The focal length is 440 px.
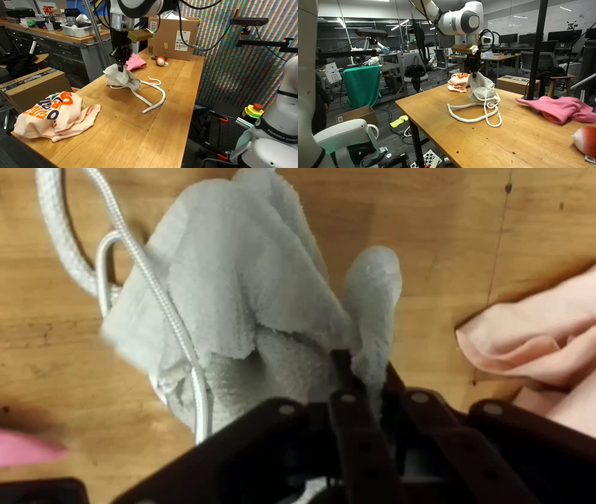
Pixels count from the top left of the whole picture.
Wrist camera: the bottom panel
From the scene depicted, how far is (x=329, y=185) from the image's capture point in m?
0.28

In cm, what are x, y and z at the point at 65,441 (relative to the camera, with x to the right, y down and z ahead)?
(-18.3, 8.3, 34.0)

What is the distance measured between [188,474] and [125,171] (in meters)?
0.23

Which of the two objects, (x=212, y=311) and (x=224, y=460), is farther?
(x=212, y=311)

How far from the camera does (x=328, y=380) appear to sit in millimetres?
161

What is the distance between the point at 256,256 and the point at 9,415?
0.877ft

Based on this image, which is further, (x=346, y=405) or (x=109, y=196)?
(x=109, y=196)

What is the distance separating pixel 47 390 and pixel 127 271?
11.5 centimetres

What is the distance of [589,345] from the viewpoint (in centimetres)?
32.9

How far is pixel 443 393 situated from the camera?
14.32 inches

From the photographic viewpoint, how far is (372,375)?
0.481 feet

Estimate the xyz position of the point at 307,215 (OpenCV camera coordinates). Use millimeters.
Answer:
(6, -80, 288)

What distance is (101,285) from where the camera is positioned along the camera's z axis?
0.28 meters

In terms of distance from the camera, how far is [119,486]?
36.5cm

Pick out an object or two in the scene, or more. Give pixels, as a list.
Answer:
- thin white cord (197,379)

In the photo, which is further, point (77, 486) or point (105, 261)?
point (77, 486)

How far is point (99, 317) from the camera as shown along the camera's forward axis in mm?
301

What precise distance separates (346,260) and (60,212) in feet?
0.61
